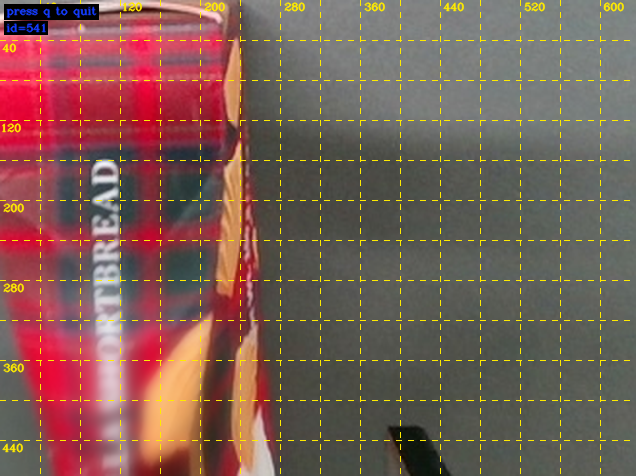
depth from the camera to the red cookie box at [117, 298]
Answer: 10.6 centimeters
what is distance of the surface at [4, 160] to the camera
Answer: 9.9 centimeters
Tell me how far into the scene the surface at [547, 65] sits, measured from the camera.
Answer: 22.1 centimeters
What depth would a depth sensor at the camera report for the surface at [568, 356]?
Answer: 24.8 centimeters
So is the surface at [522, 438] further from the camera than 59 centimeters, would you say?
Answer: No
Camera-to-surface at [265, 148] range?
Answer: 21.7 centimeters
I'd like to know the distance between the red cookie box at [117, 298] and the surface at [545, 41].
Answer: 15.9 centimeters
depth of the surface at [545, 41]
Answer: 21.9 centimeters
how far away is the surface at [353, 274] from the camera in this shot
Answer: 23.2 centimeters
